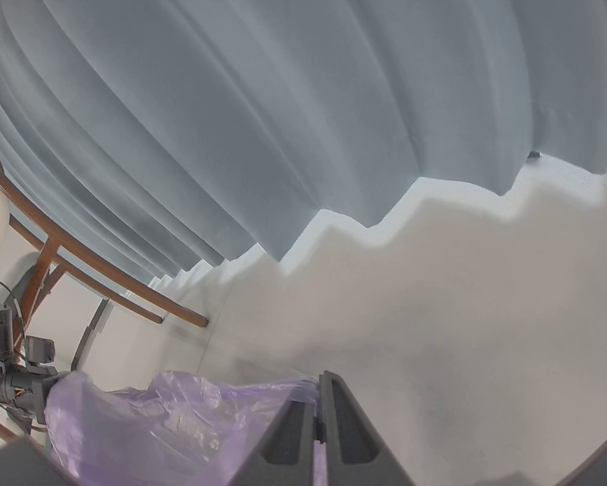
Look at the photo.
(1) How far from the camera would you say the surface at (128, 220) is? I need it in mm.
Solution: 548
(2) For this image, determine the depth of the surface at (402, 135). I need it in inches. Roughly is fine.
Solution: 12
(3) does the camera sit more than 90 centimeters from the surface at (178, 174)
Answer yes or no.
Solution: No.
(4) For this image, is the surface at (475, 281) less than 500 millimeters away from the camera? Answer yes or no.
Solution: Yes.
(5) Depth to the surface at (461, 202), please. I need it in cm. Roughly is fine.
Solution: 30
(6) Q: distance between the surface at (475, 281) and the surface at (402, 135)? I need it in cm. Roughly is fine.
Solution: 24
